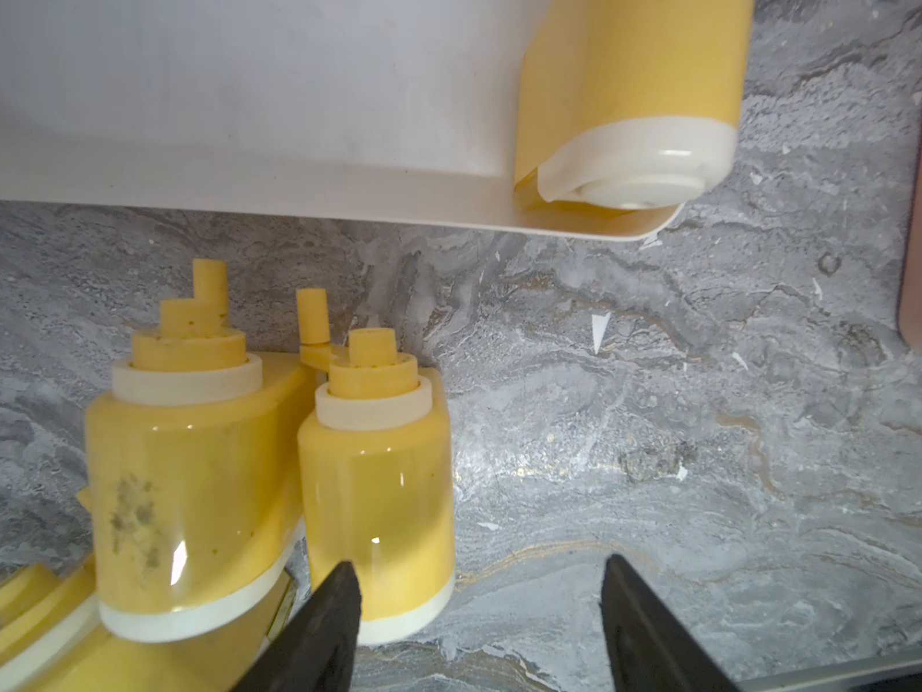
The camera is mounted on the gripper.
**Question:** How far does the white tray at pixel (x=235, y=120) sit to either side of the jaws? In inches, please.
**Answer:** 3.8 inches to the left, more or less.

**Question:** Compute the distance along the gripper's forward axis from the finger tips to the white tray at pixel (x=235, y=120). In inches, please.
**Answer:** 4.5 inches from the fingertips.

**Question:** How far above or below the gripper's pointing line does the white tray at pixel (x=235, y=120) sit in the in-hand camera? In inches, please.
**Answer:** Nudge it 3.8 inches up.

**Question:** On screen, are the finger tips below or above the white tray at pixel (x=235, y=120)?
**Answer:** The finger tips appear below the white tray at pixel (x=235, y=120) in the picture.

